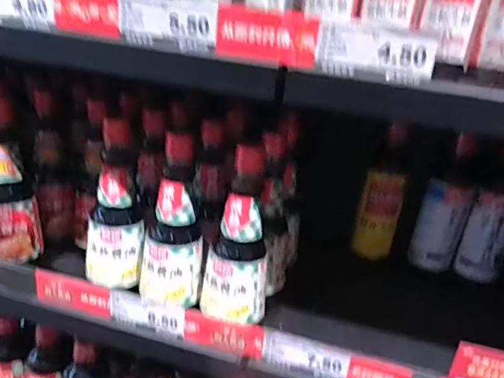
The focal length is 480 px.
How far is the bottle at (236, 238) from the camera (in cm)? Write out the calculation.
Edge pixels: (255, 145), (229, 321)
True size ≈ 19.4 cm
Apparent size = √((255 - 229)² + (321 - 145)²) = 178 px
Distance = focal length × true size / apparent size = 480 × 19.4 / 178 = 52.3 cm
